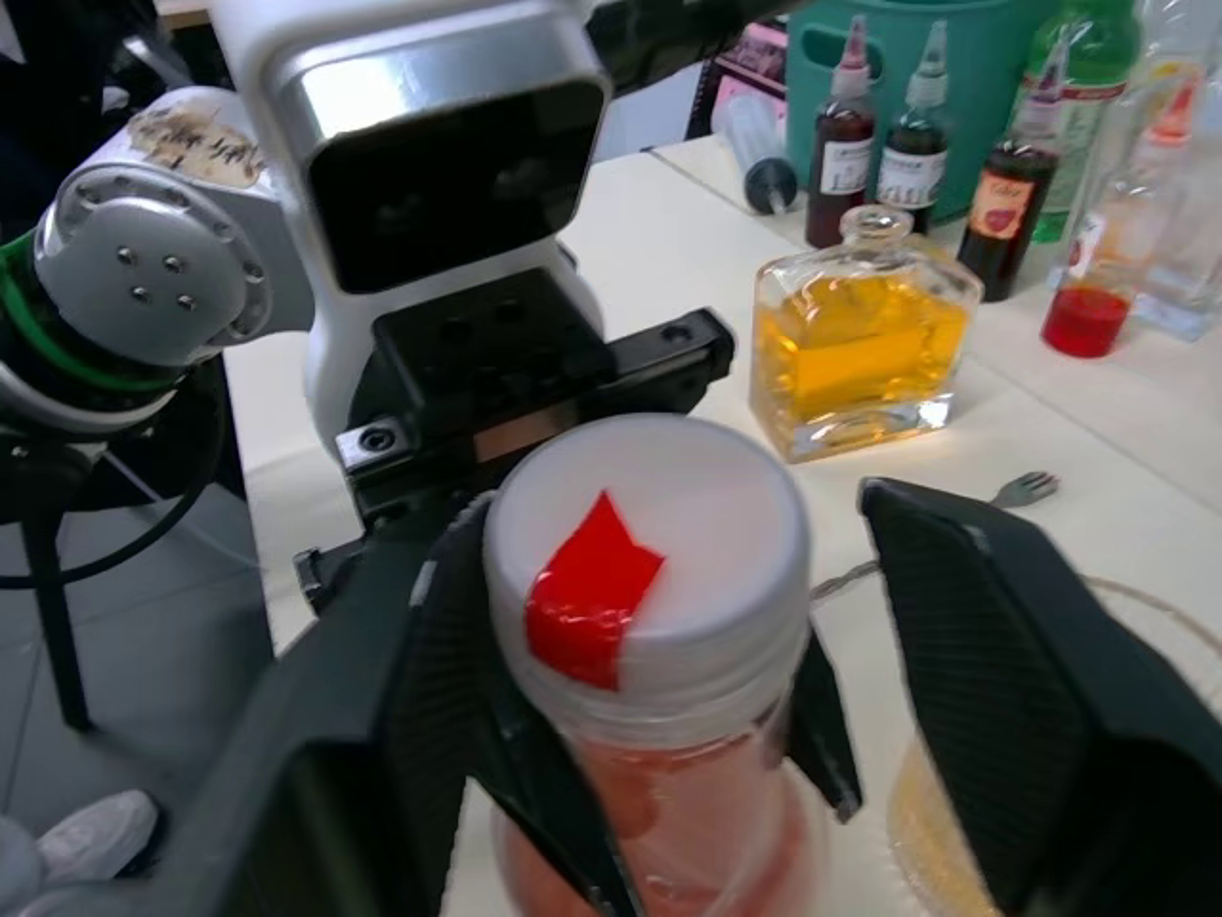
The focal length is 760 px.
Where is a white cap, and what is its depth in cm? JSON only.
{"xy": [715, 640], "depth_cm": 8.0}
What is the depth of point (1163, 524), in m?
0.34
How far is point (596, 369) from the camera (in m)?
0.13
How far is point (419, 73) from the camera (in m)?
0.09
